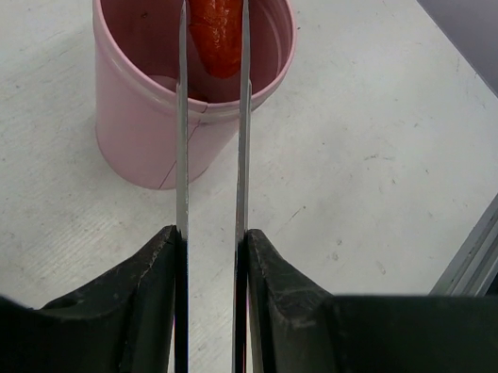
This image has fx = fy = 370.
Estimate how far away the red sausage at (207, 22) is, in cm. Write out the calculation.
Physical size ≈ 2.0 cm
Edges: (190, 22), (240, 22)
Size in pixels = 240 - 190 = 50 px
Depth = focal length * physical size / size in pixels = 370 * 2.0 / 50 = 14.8 cm
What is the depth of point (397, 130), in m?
0.415
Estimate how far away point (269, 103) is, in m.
0.370
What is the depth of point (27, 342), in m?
0.040
